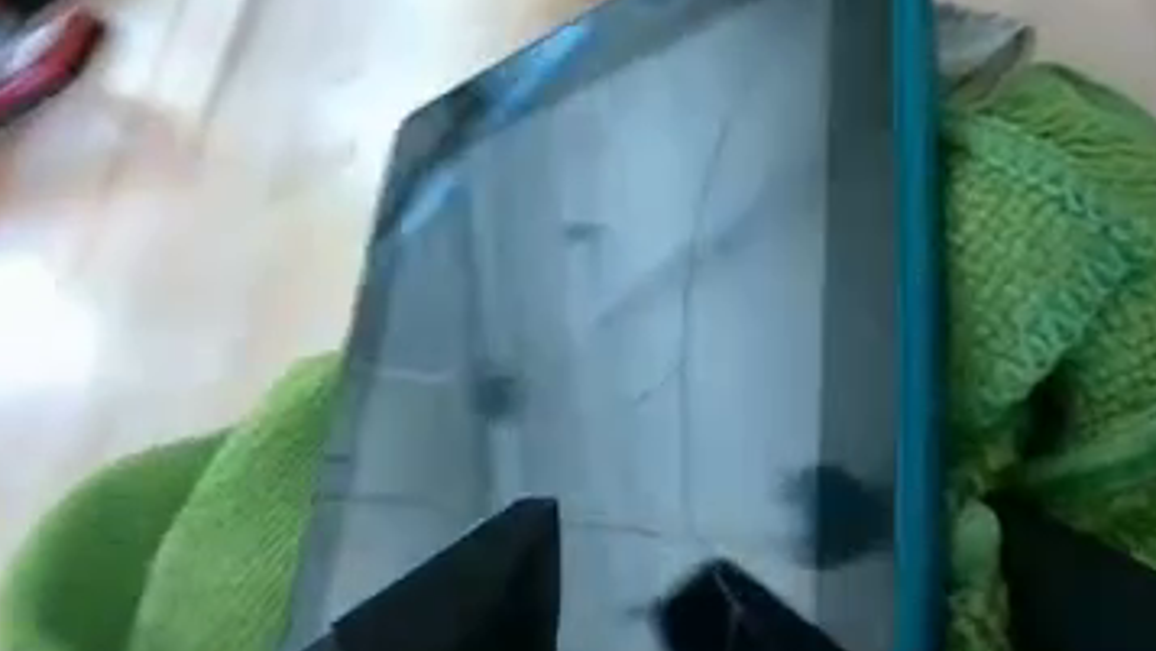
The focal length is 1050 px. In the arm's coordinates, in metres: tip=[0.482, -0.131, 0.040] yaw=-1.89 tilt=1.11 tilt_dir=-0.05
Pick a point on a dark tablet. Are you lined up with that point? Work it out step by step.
Dark tablet: pixel (633, 383)
Where the gripper would land if lowered straight down: (766, 544)
Offset right in the picture ≈ -0.014 m
Offset up in the picture ≈ 0.023 m
Picture right, in the arm's axes = (cos(yaw), sin(yaw)) = (cos(-1.89), sin(-1.89)) = (-0.314, -0.949)
Picture up, in the arm's axes = (-sin(yaw), cos(yaw)) = (0.949, -0.314)
Move = offset right · picture right + offset up · picture up = -0.014 · (-0.314, -0.949) + 0.023 · (0.949, -0.314) = (0.026, 0.006) m
New position = tip + move = (0.482, -0.131) + (0.026, 0.006) = (0.508, -0.125) m
Length of the move = √(0.026² + 0.006²) = 0.027 m
Lined up (within 0.02 m)? 0.027 ≥ 0.02, so no
